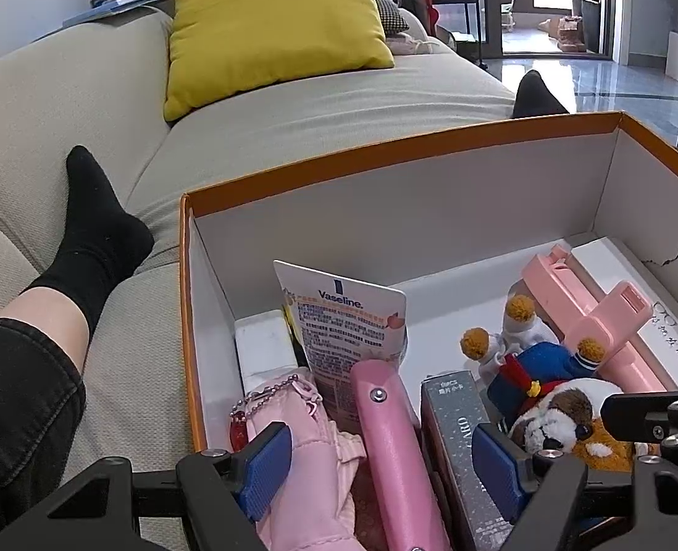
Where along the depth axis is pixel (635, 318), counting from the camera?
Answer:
21.9 cm.
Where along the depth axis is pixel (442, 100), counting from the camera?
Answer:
61.5 cm.
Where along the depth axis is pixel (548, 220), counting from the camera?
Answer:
32.2 cm.
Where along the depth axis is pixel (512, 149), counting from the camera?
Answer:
27.1 cm.
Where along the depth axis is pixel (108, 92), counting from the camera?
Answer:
60.7 cm.
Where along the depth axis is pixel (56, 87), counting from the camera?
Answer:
48.4 cm.
